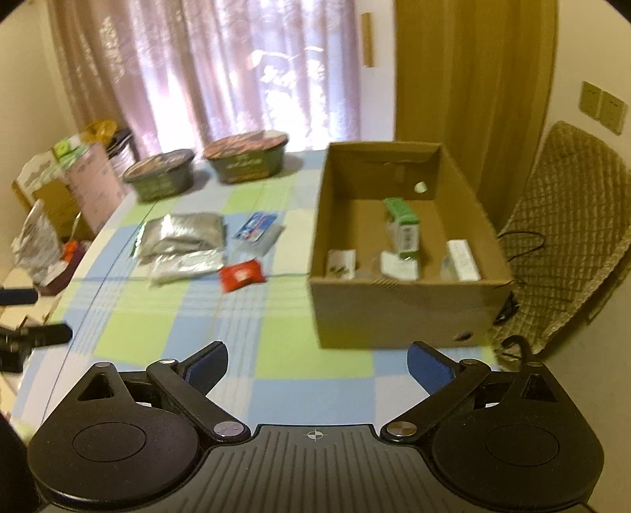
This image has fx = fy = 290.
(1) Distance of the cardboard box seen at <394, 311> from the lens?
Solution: Approximately 29.5 cm.
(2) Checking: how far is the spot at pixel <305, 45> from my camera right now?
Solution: Approximately 115.3 cm.
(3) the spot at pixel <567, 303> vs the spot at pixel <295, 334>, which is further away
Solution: The spot at pixel <567, 303>.
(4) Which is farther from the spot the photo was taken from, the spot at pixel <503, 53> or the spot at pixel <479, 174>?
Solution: The spot at pixel <479, 174>.
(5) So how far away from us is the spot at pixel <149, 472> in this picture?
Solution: Approximately 3.8 cm.
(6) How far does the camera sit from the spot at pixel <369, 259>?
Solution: Approximately 46.6 cm.
